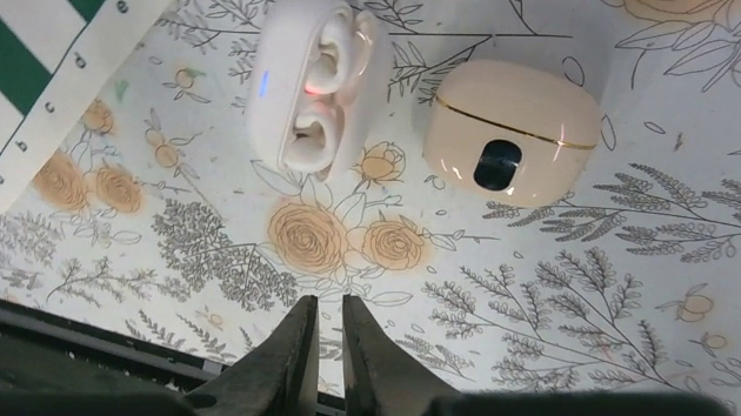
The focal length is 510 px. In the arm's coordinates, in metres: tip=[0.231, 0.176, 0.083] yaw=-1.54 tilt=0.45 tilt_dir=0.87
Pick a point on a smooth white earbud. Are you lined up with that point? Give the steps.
Smooth white earbud: pixel (311, 152)
Spot straight below the gripper: (395, 190)
Offset right in the picture ≈ -0.027 m
Offset up in the picture ≈ 0.021 m
Picture right, in the arm's axes = (cos(yaw), sin(yaw)) = (cos(-1.54), sin(-1.54)) = (0.031, -1.000)
Picture up, in the arm's axes = (-sin(yaw), cos(yaw)) = (1.000, 0.031)
Move = offset right × picture right + offset up × picture up = -0.027 × (0.031, -1.000) + 0.021 × (1.000, 0.031) = (0.020, 0.028) m
New position = tip + move = (0.231, 0.176) + (0.020, 0.028) = (0.251, 0.204) m
Length of the move = √(0.020² + 0.028²) = 0.034 m
Lined up (within 0.02 m)? 0.034 ≥ 0.02, so no
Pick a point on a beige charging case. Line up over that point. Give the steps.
Beige charging case: pixel (515, 119)
Spot straight below the gripper: (395, 190)
Offset right in the picture ≈ 0.042 m
Offset up in the picture ≈ 0.043 m
Picture right, in the arm's axes = (cos(yaw), sin(yaw)) = (cos(-1.54), sin(-1.54)) = (0.031, -1.000)
Picture up, in the arm's axes = (-sin(yaw), cos(yaw)) = (1.000, 0.031)
Move = offset right × picture right + offset up × picture up = 0.042 × (0.031, -1.000) + 0.043 × (1.000, 0.031) = (0.044, -0.041) m
New position = tip + move = (0.231, 0.176) + (0.044, -0.041) = (0.275, 0.135) m
Length of the move = √(0.044² + (-0.041)²) = 0.060 m
Lined up to begin with (within 0.02 m)? 0.060 ≥ 0.02, so no
